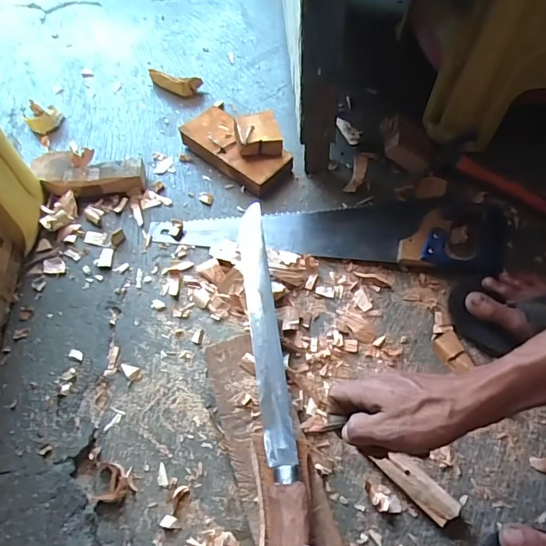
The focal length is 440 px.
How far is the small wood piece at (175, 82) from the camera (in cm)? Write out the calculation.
Endpoints: (148, 72), (203, 82)
Actual size ≈ 10.1 cm
Apparent size = √((203 - 148)² + (82 - 72)²) = 56 px
Depth = focal length · actual size / apparent size = 440 · 10.1 / 56 = 79.4 cm
